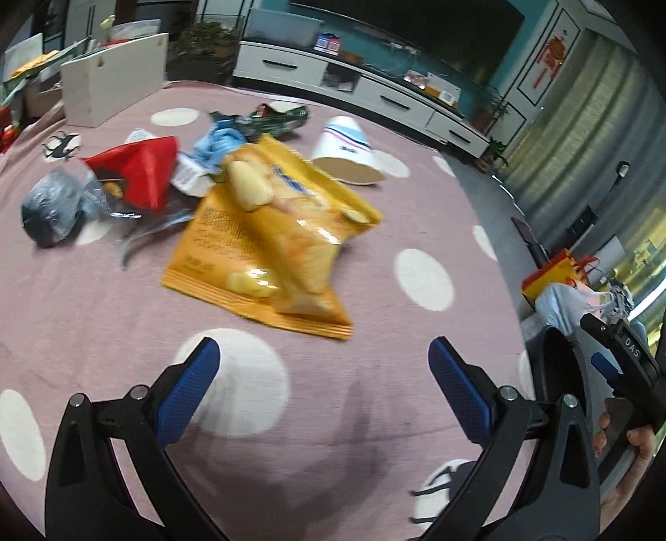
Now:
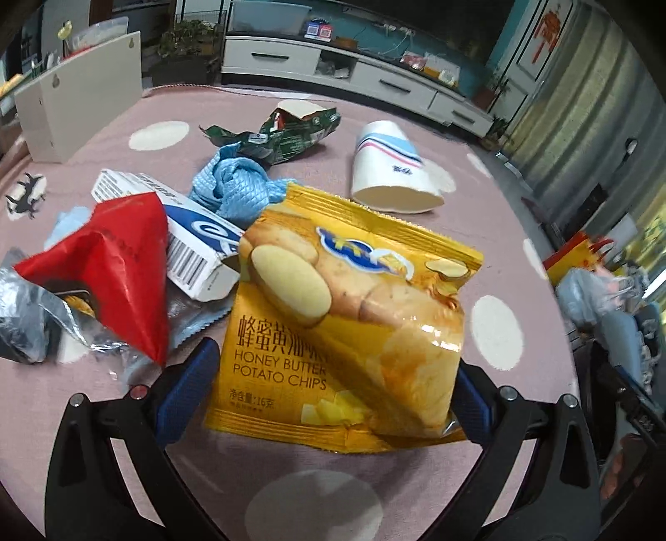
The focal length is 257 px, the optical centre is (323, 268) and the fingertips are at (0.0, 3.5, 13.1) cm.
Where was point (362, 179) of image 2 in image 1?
[315, 153]
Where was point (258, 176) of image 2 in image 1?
[239, 141]
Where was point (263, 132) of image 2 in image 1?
[249, 117]
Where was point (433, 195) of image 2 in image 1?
[372, 168]
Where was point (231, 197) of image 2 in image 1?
[218, 150]
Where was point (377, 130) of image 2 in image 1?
[336, 122]
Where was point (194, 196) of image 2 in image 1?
[195, 152]
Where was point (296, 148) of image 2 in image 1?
[274, 133]
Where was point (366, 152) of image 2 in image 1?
[323, 136]
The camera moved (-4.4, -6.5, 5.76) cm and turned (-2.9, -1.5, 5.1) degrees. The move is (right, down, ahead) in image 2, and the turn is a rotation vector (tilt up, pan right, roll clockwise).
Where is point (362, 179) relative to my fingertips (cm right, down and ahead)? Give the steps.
In image 1: (315, 153)
Lens distortion: too large to triangulate
Depth by eye: about 19.4 cm
Right of the camera: about 3.1 cm
Down from the camera: about -7.1 cm
From the fingertips = (right, down, depth) - fingertips = (3.1, -7.1, 19.4) - (0.0, 3.5, 13.1) = (3.1, -10.6, 6.3) cm
If I closed now, would that point be between the fingertips? no
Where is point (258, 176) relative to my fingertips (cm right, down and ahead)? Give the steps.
In image 1: (239, 141)
Lens distortion: too large to triangulate
Depth by eye: about 15.1 cm
Right of the camera: about -4.1 cm
Down from the camera: about -5.8 cm
From the fingertips = (right, down, depth) - fingertips = (-4.1, -5.8, 15.1) - (0.0, 3.5, 13.1) = (-4.1, -9.3, 2.0) cm
If I closed now, would that point be between the fingertips? no
